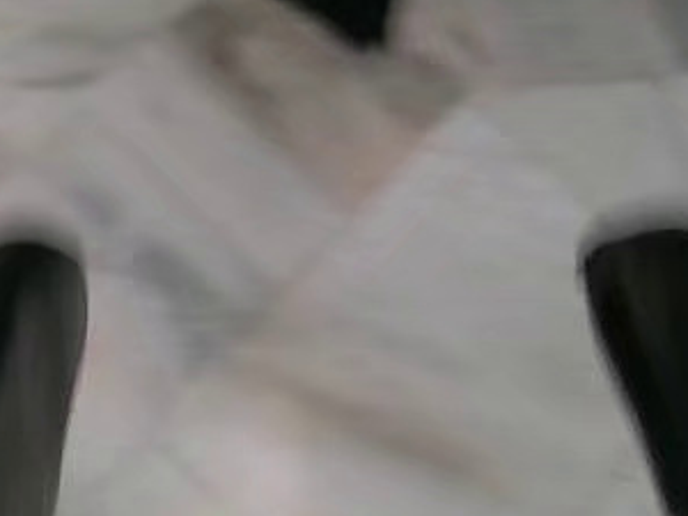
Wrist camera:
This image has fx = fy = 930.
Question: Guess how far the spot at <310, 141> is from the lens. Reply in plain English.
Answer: The distance from the camera to the spot at <310, 141> is 96 cm.

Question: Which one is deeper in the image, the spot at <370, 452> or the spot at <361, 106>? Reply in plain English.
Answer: Ranking the spot at <361, 106> and the spot at <370, 452> by depth, the farther comes out as the spot at <361, 106>.

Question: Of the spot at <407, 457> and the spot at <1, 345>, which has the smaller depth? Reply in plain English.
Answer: Measured from the camera, the closer of the spot at <407, 457> and the spot at <1, 345> is the spot at <1, 345>.

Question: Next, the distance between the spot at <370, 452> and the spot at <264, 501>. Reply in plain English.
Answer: The distance from the spot at <370, 452> to the spot at <264, 501> is 10 cm.

